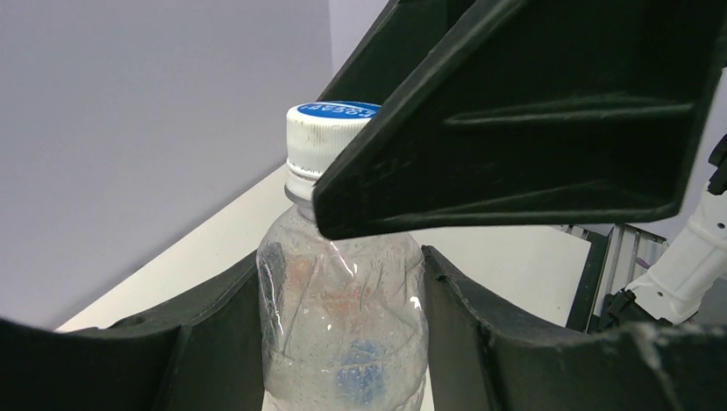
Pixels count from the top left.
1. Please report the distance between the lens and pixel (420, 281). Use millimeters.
120
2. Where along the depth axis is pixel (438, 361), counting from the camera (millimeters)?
107
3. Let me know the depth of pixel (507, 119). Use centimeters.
7.6
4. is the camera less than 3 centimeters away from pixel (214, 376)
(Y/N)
N
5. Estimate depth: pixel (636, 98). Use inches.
2.9
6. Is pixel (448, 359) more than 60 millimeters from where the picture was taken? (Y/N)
Y
